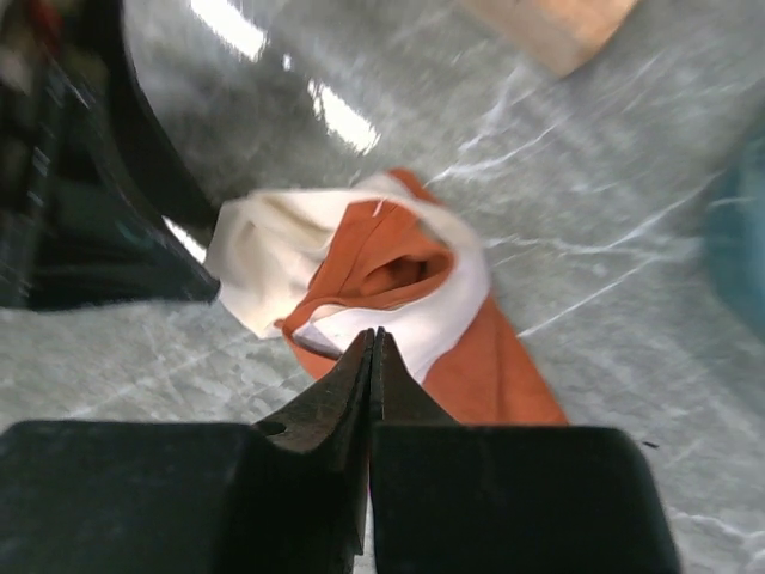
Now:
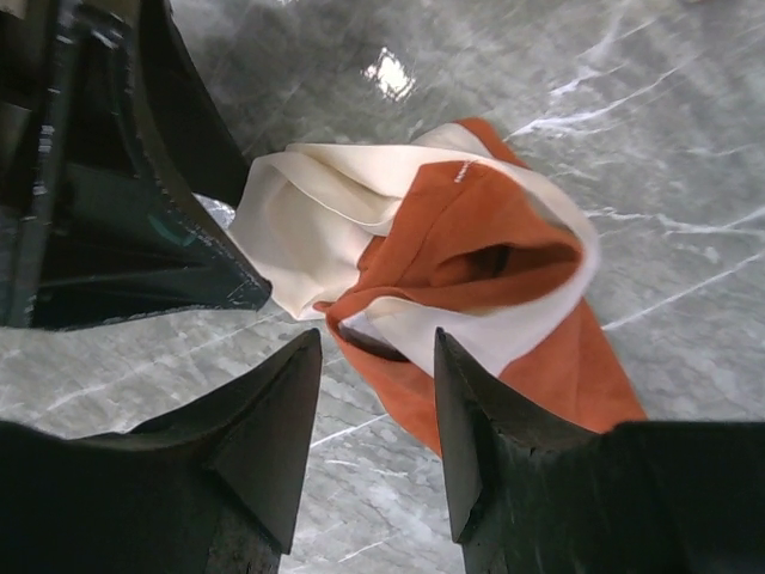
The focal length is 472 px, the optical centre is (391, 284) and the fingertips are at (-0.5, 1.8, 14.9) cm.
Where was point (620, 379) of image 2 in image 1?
[536, 379]
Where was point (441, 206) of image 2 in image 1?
[366, 234]
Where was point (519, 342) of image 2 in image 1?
[435, 340]
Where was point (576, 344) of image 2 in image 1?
[493, 348]
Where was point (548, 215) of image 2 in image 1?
[435, 234]
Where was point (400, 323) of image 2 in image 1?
[338, 324]
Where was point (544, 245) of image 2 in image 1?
[431, 255]
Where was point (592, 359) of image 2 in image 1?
[508, 361]
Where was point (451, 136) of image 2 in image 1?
[379, 183]
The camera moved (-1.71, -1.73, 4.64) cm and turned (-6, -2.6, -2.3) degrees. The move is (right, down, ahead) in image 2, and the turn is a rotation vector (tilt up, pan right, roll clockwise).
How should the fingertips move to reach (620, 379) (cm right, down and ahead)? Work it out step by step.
Same point in image 1: (536, 379)
Lens distortion: small
With the camera's turn undone = (536, 379) rotated by (6, 2.6, 2.3) degrees = (554, 336)
Parallax in x = 554 - 620 = -66 px
Pixels from centre = 554 - 391 = 163 px
Depth = (focal length × move right - pixels from centre × move ahead) / parallax = (472 × (-1.71) - 163 × 4.64) / (-66) = (-807.12 - 756.32) / (-66) = -1563.44 / (-66) = 23.7 cm
Right of the camera ≈ 11.6 cm
Down from the camera ≈ 4.8 cm
Offset = (right, down, depth) - fingertips = (11.6, 4.8, 23.7) - (-0.5, 1.8, 14.9) = (12.1, 3.0, 8.8) cm
Is that point where the fingertips would close? no
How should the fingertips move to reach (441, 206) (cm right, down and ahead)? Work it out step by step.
Same point in image 1: (366, 234)
Lens distortion: small
With the camera's turn undone = (366, 234) rotated by (6, 2.6, 2.3) degrees = (390, 183)
Parallax in x = 390 - 441 = -51 px
Pixels from centre = 390 - 391 = -1 px
Depth = (focal length × move right - pixels from centre × move ahead) / parallax = (472 × (-1.71) - (-1) × 4.64) / (-51) = (-807.12 - (-4.64)) / (-51) = -802.48 / (-51) = 15.7 cm
Right of the camera = (x - centre x) × depth / focal length = (441 - 391) × 15.7 / 472 = 1.7 cm
Down from the camera = (y - centre y) × depth / focal length = (206 - 284) × 15.7 / 472 = -2.6 cm
Offset = (right, down, depth) - fingertips = (1.7, -2.6, 15.7) - (-0.5, 1.8, 14.9) = (2.2, -4.4, 0.8) cm
Is that point where the fingertips would close? no
